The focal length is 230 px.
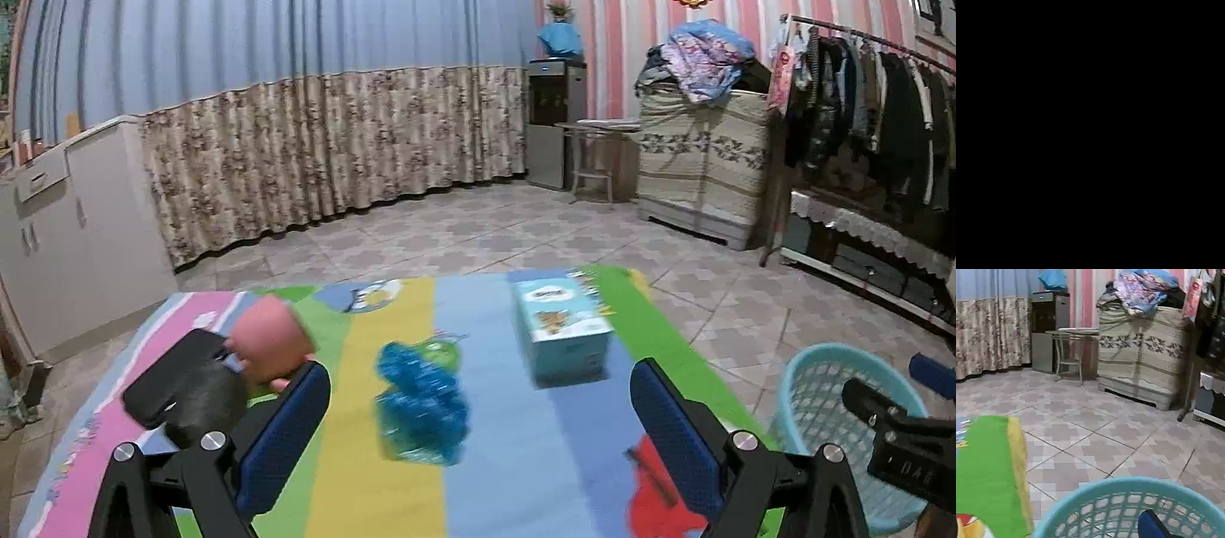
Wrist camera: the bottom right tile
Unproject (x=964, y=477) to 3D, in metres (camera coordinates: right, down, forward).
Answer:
(-0.173, 0.099, 0.275)

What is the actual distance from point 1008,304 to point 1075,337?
931mm

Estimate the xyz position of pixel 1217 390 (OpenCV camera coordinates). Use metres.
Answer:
(1.029, -0.145, 1.667)

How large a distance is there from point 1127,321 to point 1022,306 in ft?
4.96

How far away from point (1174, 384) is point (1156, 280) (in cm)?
91.3

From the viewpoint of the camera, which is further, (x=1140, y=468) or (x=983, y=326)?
(x=983, y=326)

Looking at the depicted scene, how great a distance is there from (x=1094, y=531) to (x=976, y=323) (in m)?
2.67

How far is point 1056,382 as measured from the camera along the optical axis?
244.9 cm

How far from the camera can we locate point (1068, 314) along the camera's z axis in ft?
9.01

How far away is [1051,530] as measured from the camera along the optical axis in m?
0.21

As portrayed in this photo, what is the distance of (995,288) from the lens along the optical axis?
2.38 m

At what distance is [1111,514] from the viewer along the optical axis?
0.29 m

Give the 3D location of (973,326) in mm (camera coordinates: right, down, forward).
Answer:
(-1272, -947, 2317)

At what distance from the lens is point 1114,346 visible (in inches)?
80.39

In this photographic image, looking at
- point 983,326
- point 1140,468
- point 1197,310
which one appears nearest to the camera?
point 1140,468

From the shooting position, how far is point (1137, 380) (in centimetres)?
199.4

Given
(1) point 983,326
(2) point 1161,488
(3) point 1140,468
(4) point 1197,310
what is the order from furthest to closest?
(1) point 983,326, (4) point 1197,310, (3) point 1140,468, (2) point 1161,488

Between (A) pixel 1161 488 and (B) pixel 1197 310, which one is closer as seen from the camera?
(A) pixel 1161 488

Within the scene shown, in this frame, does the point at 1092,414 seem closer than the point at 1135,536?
No

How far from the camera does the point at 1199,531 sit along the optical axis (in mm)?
252

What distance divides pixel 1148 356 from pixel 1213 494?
122.1 centimetres

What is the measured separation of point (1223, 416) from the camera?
5.543ft

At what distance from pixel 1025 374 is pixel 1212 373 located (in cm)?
204.8
